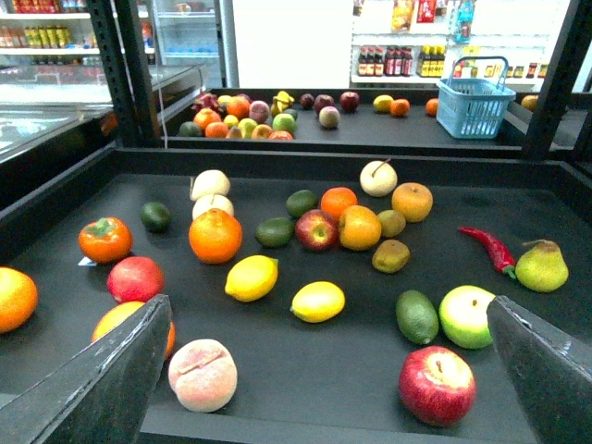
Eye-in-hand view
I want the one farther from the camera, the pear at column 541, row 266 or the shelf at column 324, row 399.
the pear
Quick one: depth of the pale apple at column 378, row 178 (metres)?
approximately 0.952 m
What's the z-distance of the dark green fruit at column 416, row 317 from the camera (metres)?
approximately 0.558 m
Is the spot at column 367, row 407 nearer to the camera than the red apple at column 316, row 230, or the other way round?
the spot at column 367, row 407
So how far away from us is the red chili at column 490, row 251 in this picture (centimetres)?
approximately 74.8 cm
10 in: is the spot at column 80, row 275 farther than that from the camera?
yes
